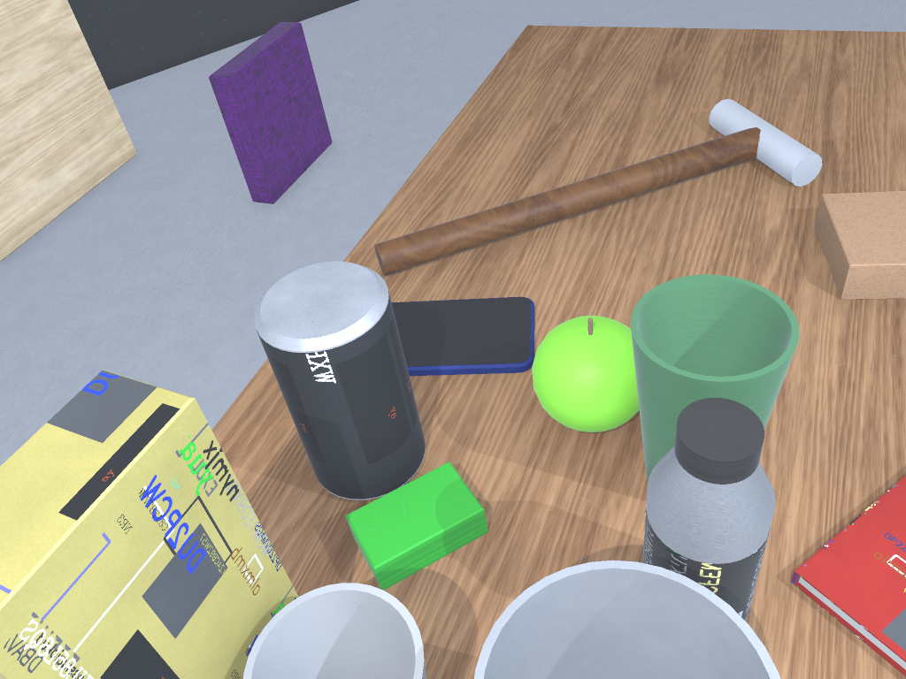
> Does the hammer at (611, 188) fall at a range of less than 55 inches from the camera?
(a) No (b) Yes
b
> Guess how far the bottle at (711, 501) is from the lens.
(a) 5.4 inches (b) 11.0 inches
b
> Estimate the camera's range to the can at (343, 377).
(a) 29.4 inches (b) 6.9 inches (c) 14.3 inches
c
> What is the depth value of the surface at (731, 293)?
(a) 29.3 inches (b) 7.0 inches (c) 14.3 inches
c
